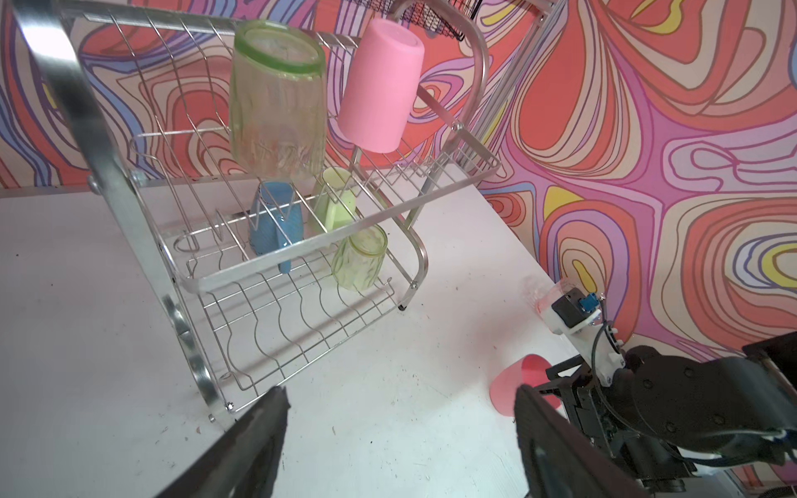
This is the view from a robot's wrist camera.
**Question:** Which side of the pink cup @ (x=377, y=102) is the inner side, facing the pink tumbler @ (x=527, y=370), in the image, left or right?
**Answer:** right

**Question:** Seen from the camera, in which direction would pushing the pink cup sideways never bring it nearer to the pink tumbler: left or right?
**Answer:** left

